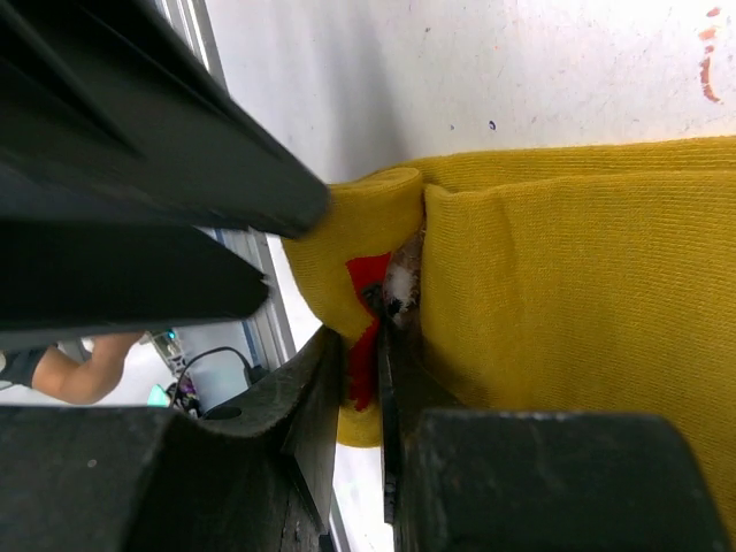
the spot at 261,331 z distance from camera: 0.311 m
depth to the spot at 492,353: 0.105 m
depth to the spot at 367,399: 0.133 m
the spot at 266,38 depth from viewpoint: 0.184 m
Euclidean the spot at 347,70–the spot at 10,208: 0.104 m
camera range to the spot at 359,478: 0.249 m
